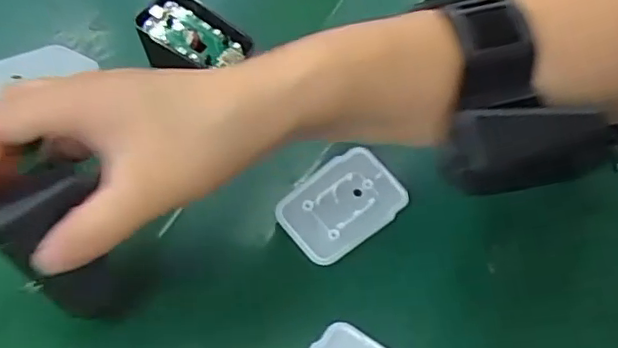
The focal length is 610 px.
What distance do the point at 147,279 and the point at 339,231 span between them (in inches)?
3.92

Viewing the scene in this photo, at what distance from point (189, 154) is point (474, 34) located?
130mm

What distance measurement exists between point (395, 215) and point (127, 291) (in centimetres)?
14.4

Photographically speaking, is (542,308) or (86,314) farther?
(542,308)

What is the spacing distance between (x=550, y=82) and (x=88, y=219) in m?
0.201

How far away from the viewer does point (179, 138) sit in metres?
0.226

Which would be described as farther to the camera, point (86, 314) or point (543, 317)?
point (543, 317)

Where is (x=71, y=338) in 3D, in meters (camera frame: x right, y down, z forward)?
(-0.103, 0.071, 0.264)

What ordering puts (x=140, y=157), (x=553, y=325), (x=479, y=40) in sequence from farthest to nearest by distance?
(x=553, y=325) > (x=479, y=40) > (x=140, y=157)

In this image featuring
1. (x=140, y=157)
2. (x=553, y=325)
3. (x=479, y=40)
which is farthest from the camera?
(x=553, y=325)

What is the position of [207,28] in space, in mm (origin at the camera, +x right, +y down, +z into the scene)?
(-65, -93, 390)

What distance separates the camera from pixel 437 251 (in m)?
0.324

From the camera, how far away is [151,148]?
22.6 cm

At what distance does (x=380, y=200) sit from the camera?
0.335 meters

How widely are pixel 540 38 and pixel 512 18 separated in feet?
0.050

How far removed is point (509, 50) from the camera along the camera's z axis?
260 millimetres

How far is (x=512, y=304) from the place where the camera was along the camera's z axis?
12.25 inches

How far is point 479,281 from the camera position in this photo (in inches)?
12.50

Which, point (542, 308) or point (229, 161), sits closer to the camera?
point (229, 161)

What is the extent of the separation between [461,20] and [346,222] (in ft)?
0.388

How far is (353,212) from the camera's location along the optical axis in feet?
1.068

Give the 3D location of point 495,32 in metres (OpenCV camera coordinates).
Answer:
(0.079, -0.060, 0.260)

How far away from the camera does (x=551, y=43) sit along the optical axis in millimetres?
264
